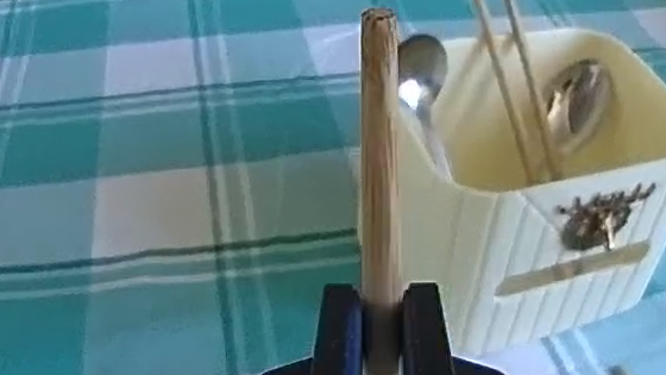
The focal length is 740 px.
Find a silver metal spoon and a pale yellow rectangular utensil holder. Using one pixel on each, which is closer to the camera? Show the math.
Silver metal spoon: at (580, 91), depth ≈ 43.8 cm
Pale yellow rectangular utensil holder: at (521, 263), depth ≈ 34.2 cm
Comparison: 34.2 < 43.8
Answer: pale yellow rectangular utensil holder
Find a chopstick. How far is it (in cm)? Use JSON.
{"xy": [547, 150], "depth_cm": 42.3}
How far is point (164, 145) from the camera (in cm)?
50.8
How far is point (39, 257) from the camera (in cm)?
41.1
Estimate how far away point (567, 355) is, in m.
0.386
